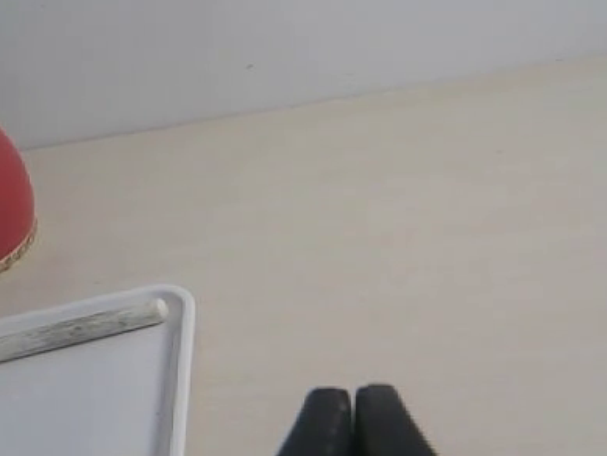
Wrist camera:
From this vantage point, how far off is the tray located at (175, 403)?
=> 38.3 cm
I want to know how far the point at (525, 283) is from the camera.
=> 41.5 cm
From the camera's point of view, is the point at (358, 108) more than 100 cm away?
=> no
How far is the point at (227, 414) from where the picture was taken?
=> 38.1 cm
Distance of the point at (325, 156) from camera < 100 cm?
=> yes
